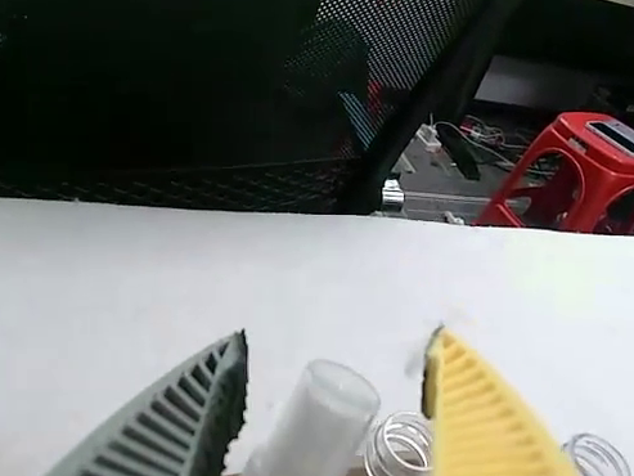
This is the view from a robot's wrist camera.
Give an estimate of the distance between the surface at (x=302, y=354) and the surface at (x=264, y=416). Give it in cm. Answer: The distance is about 4.8 cm.
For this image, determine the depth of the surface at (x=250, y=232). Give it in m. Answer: Estimated at 0.401 m.
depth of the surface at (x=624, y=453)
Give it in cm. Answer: Depth: 34.5 cm.
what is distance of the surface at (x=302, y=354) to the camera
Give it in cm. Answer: The depth is 33.4 cm.
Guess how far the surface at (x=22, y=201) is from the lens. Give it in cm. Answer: I'd estimate 36.3 cm.
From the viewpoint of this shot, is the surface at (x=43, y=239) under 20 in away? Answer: yes
